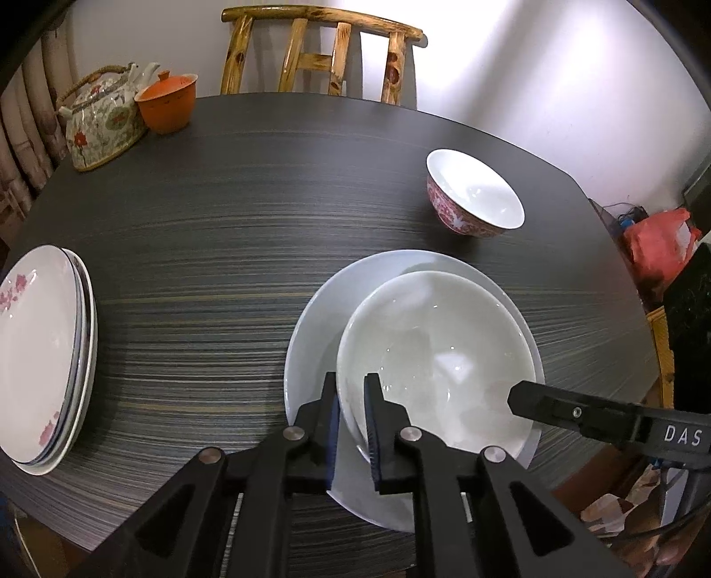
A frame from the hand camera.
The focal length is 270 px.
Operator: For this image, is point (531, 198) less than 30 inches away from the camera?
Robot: Yes
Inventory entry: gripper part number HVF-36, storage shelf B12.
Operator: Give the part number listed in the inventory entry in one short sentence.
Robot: The part number is HVF-36.
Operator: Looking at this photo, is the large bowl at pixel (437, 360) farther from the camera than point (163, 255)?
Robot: No
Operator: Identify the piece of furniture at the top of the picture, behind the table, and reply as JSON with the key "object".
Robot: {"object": "wooden chair"}
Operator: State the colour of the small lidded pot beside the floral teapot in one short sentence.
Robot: The small lidded pot is orange.
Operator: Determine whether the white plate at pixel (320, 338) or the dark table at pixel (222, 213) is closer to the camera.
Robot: The white plate
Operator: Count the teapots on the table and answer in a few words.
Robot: One teapot.
